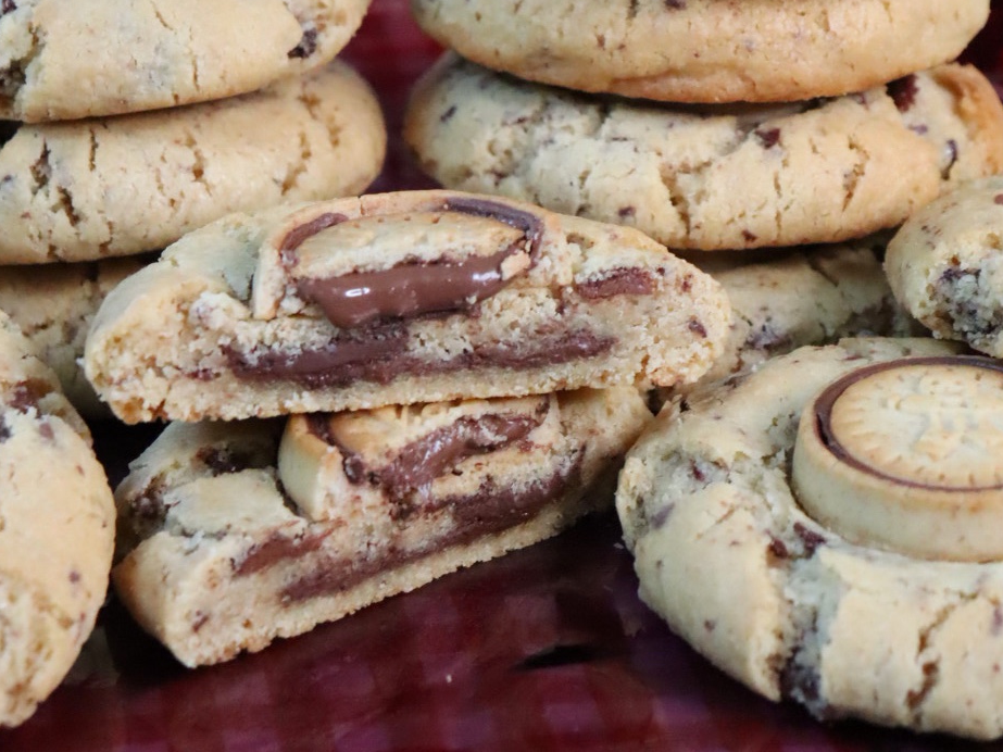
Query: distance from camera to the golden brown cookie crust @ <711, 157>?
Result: 38.7 cm
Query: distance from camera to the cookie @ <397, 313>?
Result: 35.4 cm
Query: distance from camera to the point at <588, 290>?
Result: 36.1 cm
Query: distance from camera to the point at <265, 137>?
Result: 39.2 cm
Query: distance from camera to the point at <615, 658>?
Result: 34.9 cm
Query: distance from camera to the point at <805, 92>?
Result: 38.4 cm
